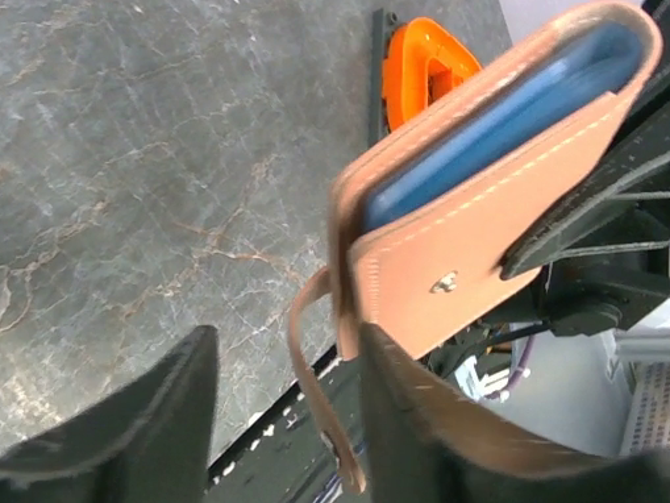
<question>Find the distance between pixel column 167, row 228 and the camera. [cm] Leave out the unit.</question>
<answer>28.6</answer>
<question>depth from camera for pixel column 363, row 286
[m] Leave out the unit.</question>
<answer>0.118</answer>
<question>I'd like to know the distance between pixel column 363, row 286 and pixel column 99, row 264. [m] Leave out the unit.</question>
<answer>0.179</answer>
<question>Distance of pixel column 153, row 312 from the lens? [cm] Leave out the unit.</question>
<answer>27.3</answer>
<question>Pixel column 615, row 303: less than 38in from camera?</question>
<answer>yep</answer>
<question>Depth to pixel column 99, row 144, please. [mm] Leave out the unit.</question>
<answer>263</answer>
